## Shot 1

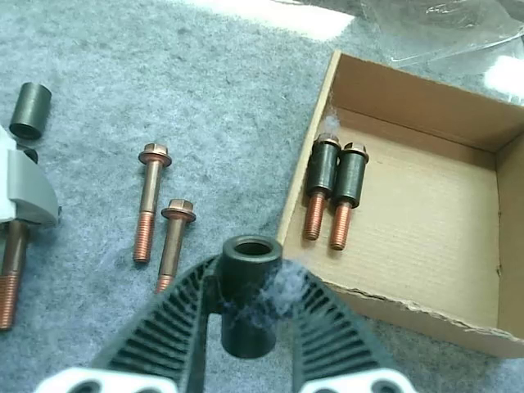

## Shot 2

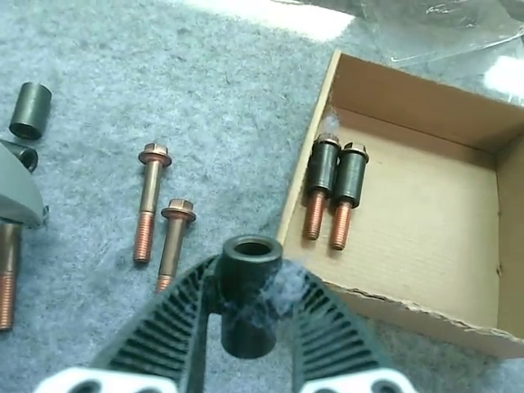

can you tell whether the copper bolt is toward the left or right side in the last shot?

Left

